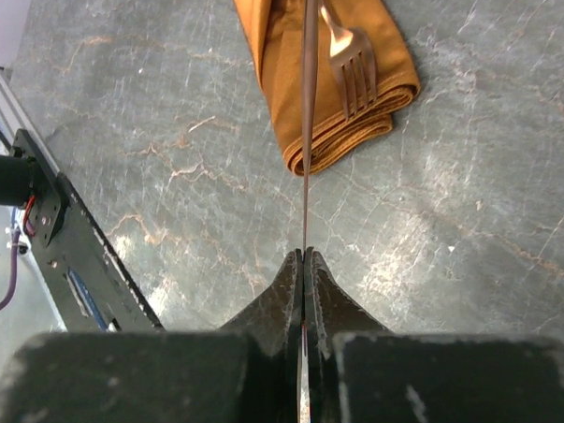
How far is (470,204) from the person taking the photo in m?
0.18

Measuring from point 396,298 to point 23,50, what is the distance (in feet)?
2.22

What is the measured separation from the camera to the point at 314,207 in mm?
246

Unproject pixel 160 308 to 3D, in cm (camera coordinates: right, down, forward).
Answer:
(-10.1, 8.2, 34.6)

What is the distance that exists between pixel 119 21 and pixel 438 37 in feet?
1.17

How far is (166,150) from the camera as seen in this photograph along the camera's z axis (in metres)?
0.36

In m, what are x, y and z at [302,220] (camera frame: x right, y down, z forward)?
(0.013, 0.006, 0.251)

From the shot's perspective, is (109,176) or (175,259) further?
(109,176)

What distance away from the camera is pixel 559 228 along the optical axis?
160 mm

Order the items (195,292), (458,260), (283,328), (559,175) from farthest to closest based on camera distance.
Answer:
(195,292) → (458,260) → (559,175) → (283,328)

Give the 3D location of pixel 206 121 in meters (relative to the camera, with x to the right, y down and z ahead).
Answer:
(-0.059, -0.071, 0.324)

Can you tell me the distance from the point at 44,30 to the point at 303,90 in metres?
0.55

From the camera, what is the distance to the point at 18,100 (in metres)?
0.63

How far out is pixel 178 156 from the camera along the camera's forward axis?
13.56 inches

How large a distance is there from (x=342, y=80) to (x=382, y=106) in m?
0.03

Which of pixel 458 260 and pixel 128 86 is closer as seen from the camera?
pixel 458 260

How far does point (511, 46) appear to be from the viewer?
7.01 inches

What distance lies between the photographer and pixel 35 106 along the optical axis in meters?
0.58

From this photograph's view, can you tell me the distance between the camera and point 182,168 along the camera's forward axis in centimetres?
33.9

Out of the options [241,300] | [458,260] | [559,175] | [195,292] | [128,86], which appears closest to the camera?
[559,175]

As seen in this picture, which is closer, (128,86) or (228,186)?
(228,186)

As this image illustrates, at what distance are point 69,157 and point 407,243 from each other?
43.1 centimetres

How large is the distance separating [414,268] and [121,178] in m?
0.31
